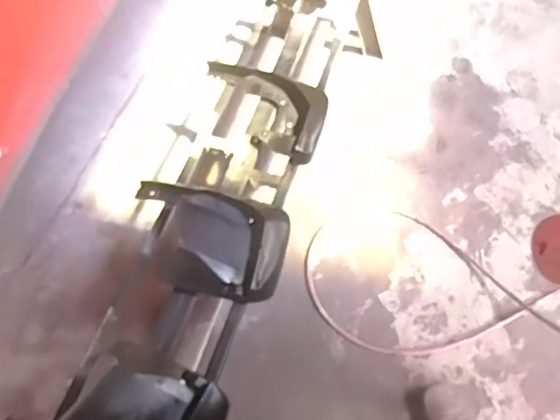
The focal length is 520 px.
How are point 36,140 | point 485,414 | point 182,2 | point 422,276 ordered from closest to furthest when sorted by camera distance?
point 485,414, point 422,276, point 36,140, point 182,2

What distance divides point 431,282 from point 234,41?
3.470 ft

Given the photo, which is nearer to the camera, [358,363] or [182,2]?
[358,363]

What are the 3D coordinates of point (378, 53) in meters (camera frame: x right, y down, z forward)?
(0.338, -0.539, 1.788)

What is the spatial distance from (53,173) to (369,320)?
1031 mm

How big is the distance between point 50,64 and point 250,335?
1068 millimetres

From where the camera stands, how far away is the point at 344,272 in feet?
4.842

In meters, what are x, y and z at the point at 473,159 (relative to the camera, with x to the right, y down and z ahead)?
(0.603, -0.156, 1.605)

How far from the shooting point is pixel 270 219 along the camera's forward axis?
1.146 meters

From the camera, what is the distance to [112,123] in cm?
169.5

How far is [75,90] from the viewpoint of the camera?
5.740ft

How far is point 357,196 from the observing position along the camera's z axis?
61.25 inches

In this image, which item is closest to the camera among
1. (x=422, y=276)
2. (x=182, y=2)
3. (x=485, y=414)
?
(x=485, y=414)

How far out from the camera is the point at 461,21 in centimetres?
182.5

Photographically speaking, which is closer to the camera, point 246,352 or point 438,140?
point 246,352

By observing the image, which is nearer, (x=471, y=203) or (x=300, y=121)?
(x=300, y=121)

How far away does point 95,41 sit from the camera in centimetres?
181.4

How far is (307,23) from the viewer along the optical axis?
1.482 meters

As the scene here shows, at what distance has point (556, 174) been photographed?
1.558m

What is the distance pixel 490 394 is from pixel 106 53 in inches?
62.44

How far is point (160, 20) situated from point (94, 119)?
46.2 cm

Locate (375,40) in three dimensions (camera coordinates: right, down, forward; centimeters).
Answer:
(32.5, -57.6, 177.0)

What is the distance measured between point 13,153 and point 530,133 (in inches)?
61.79
